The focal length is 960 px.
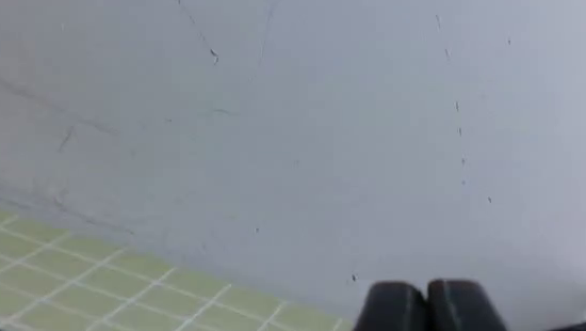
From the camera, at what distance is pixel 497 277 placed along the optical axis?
766 mm

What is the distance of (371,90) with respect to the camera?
753 mm

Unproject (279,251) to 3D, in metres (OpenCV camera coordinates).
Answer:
(-0.011, 0.072, 0.822)

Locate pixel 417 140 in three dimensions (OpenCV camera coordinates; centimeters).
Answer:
(9.7, -1.9, 75.3)

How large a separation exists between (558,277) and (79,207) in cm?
41.4

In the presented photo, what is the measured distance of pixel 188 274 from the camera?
82.3cm

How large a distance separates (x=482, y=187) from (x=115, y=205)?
320 millimetres

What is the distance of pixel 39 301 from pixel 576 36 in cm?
43.2

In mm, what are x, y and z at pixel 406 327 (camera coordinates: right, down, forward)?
(12, 17, 101)

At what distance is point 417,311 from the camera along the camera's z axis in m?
0.105

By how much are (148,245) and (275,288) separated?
0.118 meters

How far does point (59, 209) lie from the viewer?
874mm

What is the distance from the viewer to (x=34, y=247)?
0.803m

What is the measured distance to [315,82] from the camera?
2.516ft

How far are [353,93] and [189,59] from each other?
0.140 m

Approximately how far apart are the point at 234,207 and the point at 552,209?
264 millimetres

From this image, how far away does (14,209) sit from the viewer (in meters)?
0.871

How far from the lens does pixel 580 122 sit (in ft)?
2.318
